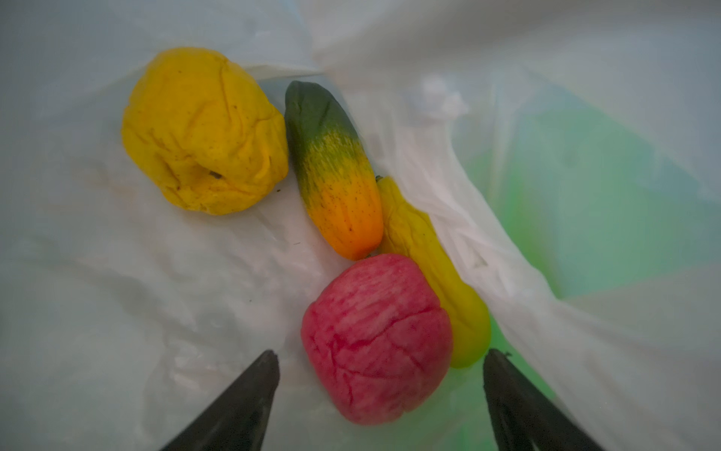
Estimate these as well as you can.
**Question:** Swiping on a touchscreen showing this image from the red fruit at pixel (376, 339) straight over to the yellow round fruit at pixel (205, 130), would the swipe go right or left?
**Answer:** left

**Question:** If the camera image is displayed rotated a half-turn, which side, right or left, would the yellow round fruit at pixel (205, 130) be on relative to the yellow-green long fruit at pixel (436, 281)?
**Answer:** right

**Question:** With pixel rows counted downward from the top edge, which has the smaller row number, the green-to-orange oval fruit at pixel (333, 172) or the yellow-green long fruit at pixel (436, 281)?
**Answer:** the green-to-orange oval fruit

